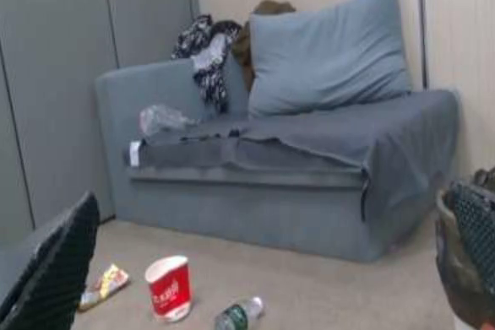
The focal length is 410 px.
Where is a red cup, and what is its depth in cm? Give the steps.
Pixel: (167, 275)
Opposite edges: (150, 291), (189, 287)
Size in the image = √((189 − 150)² + (291 − 287)²) = 39 px
Physical size ≈ 10.0 cm
Distance = focal length × physical size / size in the image = 410 × 10.0 / 39 = 105.1 cm
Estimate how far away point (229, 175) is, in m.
1.393
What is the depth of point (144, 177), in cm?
175.4
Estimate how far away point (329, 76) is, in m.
1.630
